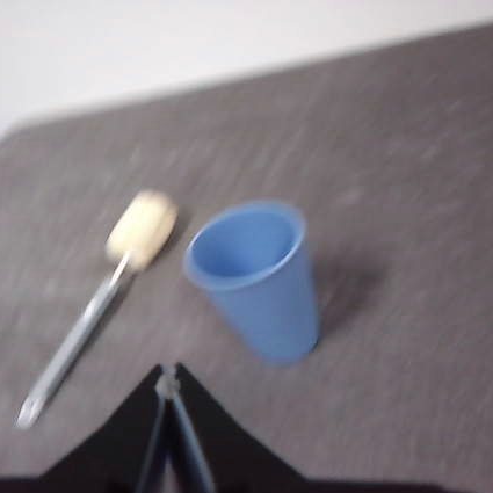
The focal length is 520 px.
claw tip to the cup at (259, 282) distance (centimeters) ... 20.0
